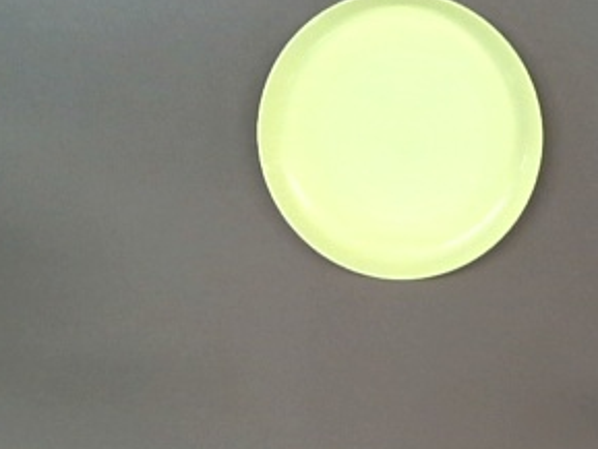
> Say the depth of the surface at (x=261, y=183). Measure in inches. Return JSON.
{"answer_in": 22.4}
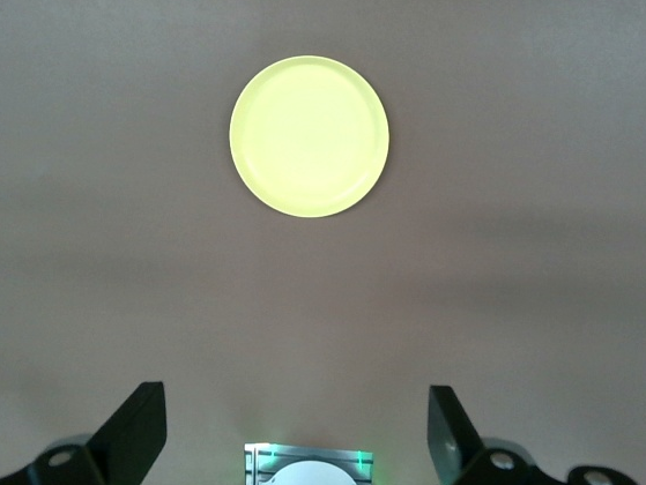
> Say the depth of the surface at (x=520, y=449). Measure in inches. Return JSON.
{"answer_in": 26.0}
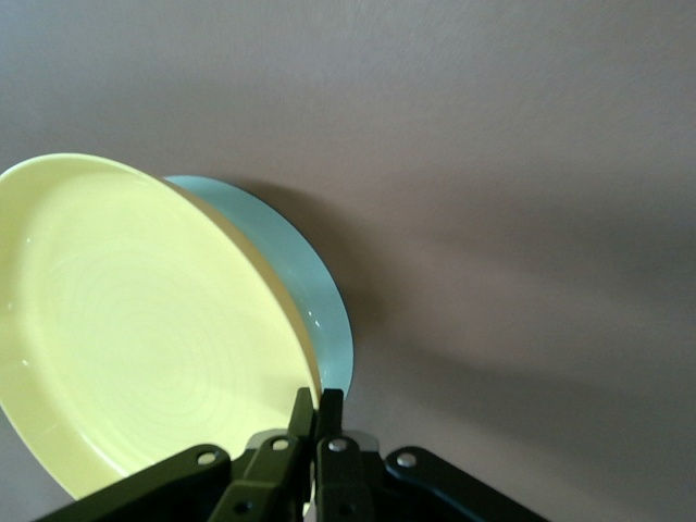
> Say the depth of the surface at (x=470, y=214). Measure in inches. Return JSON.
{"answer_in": 7.1}
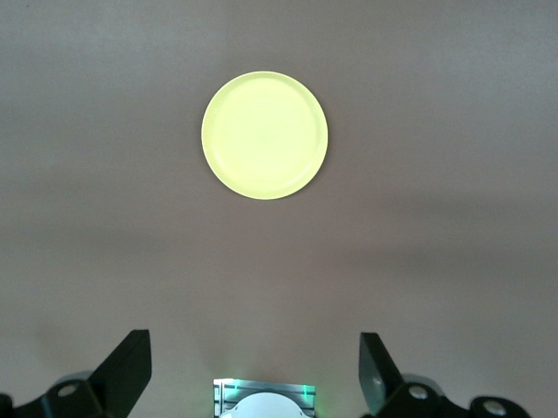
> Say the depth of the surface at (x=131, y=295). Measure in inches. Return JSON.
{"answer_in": 24.8}
